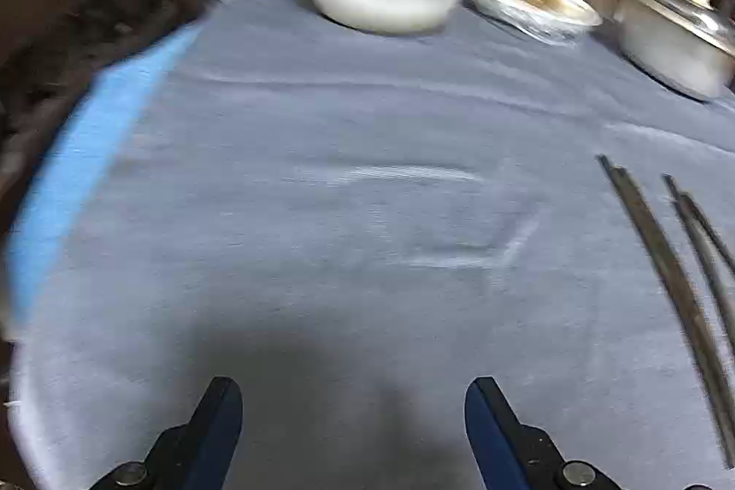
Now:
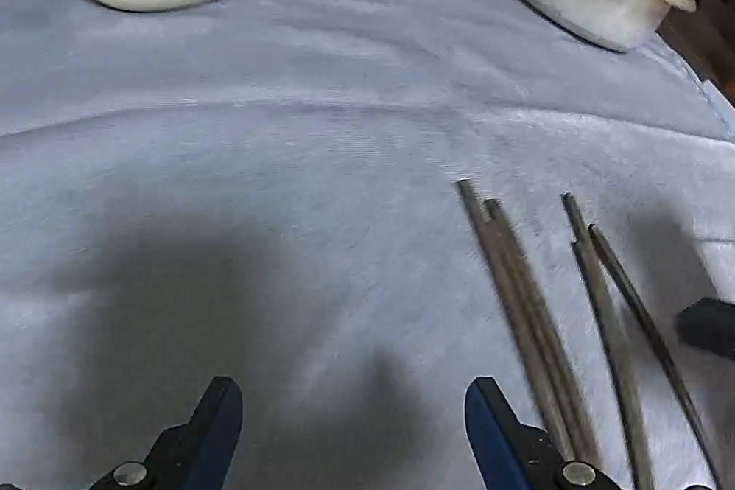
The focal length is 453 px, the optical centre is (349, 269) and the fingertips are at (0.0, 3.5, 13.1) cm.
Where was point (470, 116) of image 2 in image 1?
[600, 123]
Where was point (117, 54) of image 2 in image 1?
[362, 54]
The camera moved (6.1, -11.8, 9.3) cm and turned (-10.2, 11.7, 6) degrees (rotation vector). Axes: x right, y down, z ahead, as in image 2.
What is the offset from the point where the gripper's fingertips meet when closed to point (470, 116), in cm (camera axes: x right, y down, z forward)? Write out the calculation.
Match in image 1: (600, 123)
Lens distortion: too large to triangulate
Depth ≈ 25.9 cm
Right of the camera ≈ 7.4 cm
Down from the camera ≈ -9.4 cm
Offset = (right, down, depth) - fingertips = (7.4, -9.4, 25.9) - (0.0, 3.5, 13.1) = (7.4, -12.9, 12.8) cm
If I closed now, would that point be between the fingertips? no
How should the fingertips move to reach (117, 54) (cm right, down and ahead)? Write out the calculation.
Match in image 1: (362, 54)
Lens distortion: too large to triangulate
Depth ≈ 23.4 cm
Right of the camera ≈ -14.6 cm
Down from the camera ≈ -13.5 cm
Offset = (right, down, depth) - fingertips = (-14.6, -13.5, 23.4) - (0.0, 3.5, 13.1) = (-14.6, -17.0, 10.3) cm
If I closed now, would that point be between the fingertips? no
